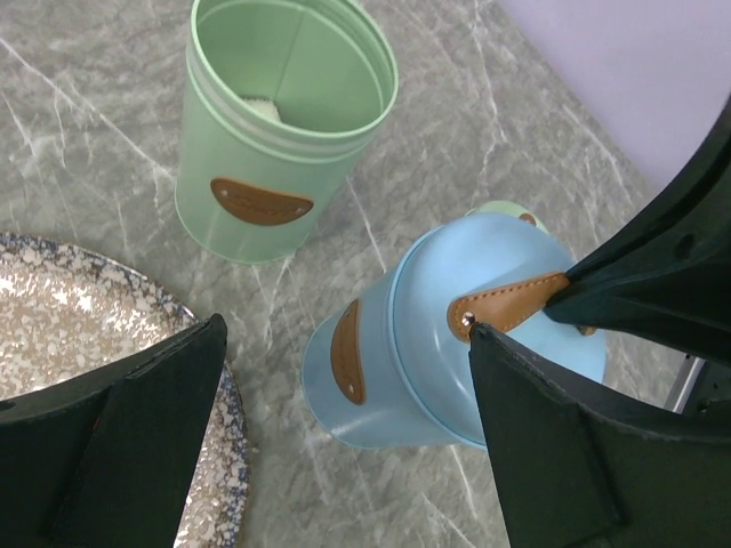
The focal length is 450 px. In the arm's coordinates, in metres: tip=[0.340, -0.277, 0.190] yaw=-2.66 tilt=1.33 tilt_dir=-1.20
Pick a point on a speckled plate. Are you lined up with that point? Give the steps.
Speckled plate: pixel (80, 311)
Going straight down, the gripper lands at: (251, 404)
Offset right in the image ≈ -0.110 m
Offset up in the image ≈ 0.045 m
Image right, in the arm's axes = (cos(yaw), sin(yaw)) = (cos(-2.66), sin(-2.66)) = (-0.886, -0.463)
Image up, in the arm's axes = (-sin(yaw), cos(yaw)) = (0.463, -0.886)
Move = offset right · image right + offset up · image up = -0.110 · (-0.886, -0.463) + 0.045 · (0.463, -0.886) = (0.118, 0.011) m
New position = tip + move = (0.340, -0.277) + (0.118, 0.011) = (0.458, -0.266) m
Distance to move = √(0.118² + 0.011²) = 0.119 m
Lined up (within 0.02 m)? 0.119 ≥ 0.02, so no
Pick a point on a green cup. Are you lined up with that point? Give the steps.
Green cup: pixel (259, 176)
Going straight down, the gripper lands at: (251, 404)
Offset right in the image ≈ -0.027 m
Offset up in the image ≈ 0.094 m
Image right, in the arm's axes = (cos(yaw), sin(yaw)) = (cos(-2.66), sin(-2.66)) = (-0.886, -0.463)
Image up, in the arm's axes = (-sin(yaw), cos(yaw)) = (0.463, -0.886)
Move = offset right · image right + offset up · image up = -0.027 · (-0.886, -0.463) + 0.094 · (0.463, -0.886) = (0.067, -0.071) m
New position = tip + move = (0.340, -0.277) + (0.067, -0.071) = (0.407, -0.348) m
Distance to move = √(0.067² + (-0.071)²) = 0.098 m
Lined up (within 0.02 m)? 0.098 ≥ 0.02, so no
